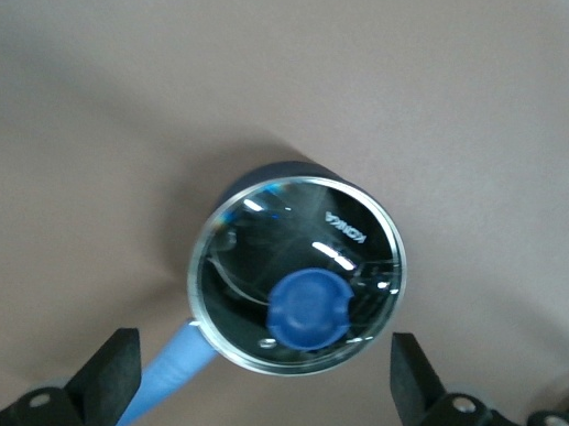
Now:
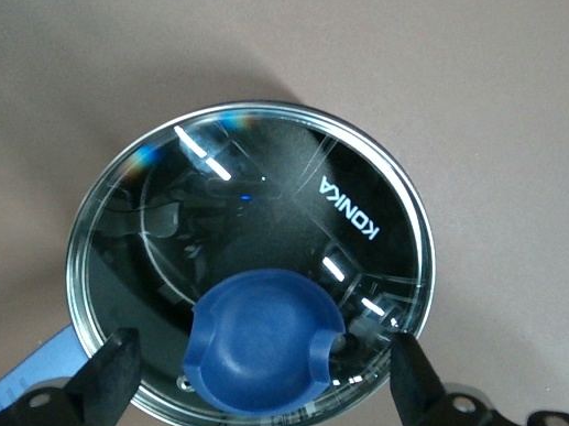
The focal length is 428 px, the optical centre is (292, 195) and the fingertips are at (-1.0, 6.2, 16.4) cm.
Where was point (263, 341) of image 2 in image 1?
[309, 308]
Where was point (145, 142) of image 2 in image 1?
[227, 209]
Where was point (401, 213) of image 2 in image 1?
[377, 225]
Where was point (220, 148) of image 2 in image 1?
[268, 204]
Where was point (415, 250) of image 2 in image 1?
[389, 245]
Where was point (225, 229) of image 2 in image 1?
[273, 249]
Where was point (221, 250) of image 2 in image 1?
[270, 262]
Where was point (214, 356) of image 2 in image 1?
[285, 319]
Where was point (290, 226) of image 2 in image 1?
[312, 241]
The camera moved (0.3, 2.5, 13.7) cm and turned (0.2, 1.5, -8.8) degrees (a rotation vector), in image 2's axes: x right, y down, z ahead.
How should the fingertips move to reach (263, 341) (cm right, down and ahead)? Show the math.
Same point in image 1: (309, 308)
Lens distortion: small
Corrected for the turn = (309, 308) rotated by (-0.2, -1.5, 8.8) degrees = (280, 310)
Parallax in y = 310 - 341 = -31 px
Pixels from centre = 310 - 195 = 115 px
Depth = (focal length * move down - pixels from centre * move ahead) / parallax = (428 * 2.5 - 115 * 13.7) / (-31) = (1070 - 1575.5) / (-31) = -505.5 / (-31) = 16.3 cm
Right of the camera = (x - centre x) * depth / focal length = (263 - 292) * 16.3 / 428 = -1.1 cm
Down from the camera = (y - centre y) * depth / focal length = (341 - 195) * 16.3 / 428 = 5.6 cm
From the fingertips = (right, down, depth) - fingertips = (-1.1, 5.6, 16.3) - (-1.0, 6.2, 16.4) = (-0.1, -0.6, -0.1) cm
Between the fingers? yes
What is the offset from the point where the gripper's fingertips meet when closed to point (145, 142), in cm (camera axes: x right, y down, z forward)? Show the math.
Same point in image 1: (227, 209)
Lens distortion: small
Corrected for the turn = (227, 209) rotated by (-0.2, -1.5, 8.8) degrees = (214, 200)
Parallax in x = 214 - 145 = 69 px
Pixels from centre = 214 - 292 = -78 px
Depth = (focal length * move right - pixels from centre * move ahead) / parallax = (428 * 0.3 - (-78) * 13.7) / 69 = (128.4 - (-1068.6)) / 69 = 1197 / 69 = 17.3 cm
Right of the camera = (x - centre x) * depth / focal length = (145 - 292) * 17.3 / 428 = -5.9 cm
Down from the camera = (y - centre y) * depth / focal length = (142 - 195) * 17.3 / 428 = -2.1 cm
From the fingertips = (right, down, depth) - fingertips = (-5.9, -2.1, 17.3) - (-1.0, 6.2, 16.4) = (-4.9, -8.3, 0.9) cm
Between the fingers? no
